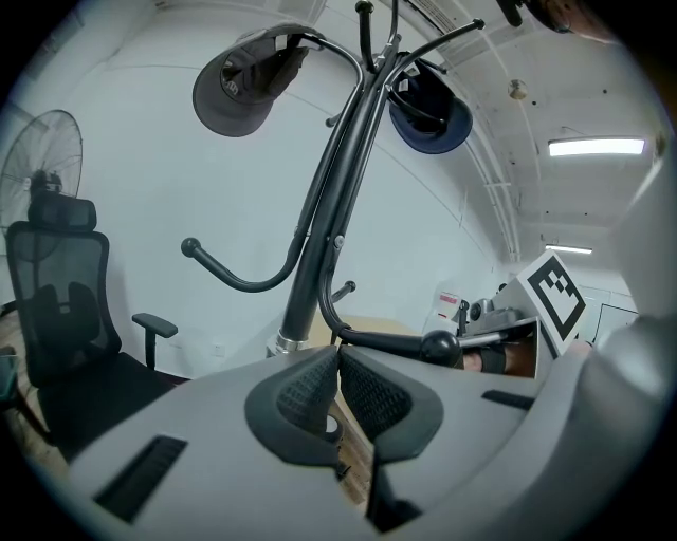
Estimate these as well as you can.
farthest of point <252, 168> and point <405, 320>: point <405, 320>
lens-to-point <244, 331> distance: 0.94 m
d(the pole located at <328, 223>, point <274, 295>): 0.96 m
